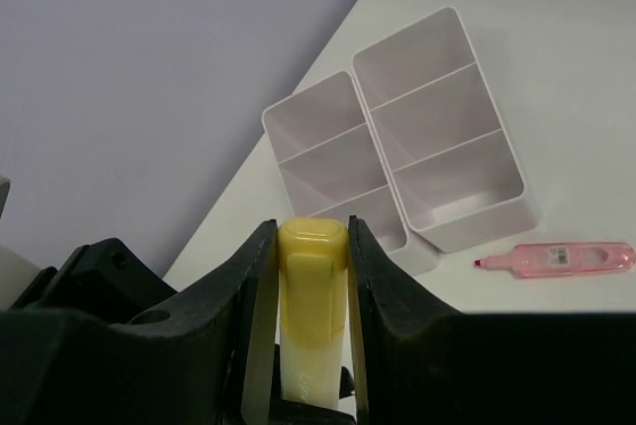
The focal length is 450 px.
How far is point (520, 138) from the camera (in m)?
0.416
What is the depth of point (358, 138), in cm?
38.4
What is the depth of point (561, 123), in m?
0.401
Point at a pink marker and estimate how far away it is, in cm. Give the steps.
Location: (575, 258)
Edges: (554, 244), (555, 275)
Size in pixels = √((555 - 554)² + (275 - 244)²) = 31 px
True size ≈ 2.3 cm
Distance from the camera = focal length · true size / size in pixels = 450 · 2.3 / 31 = 33.4 cm
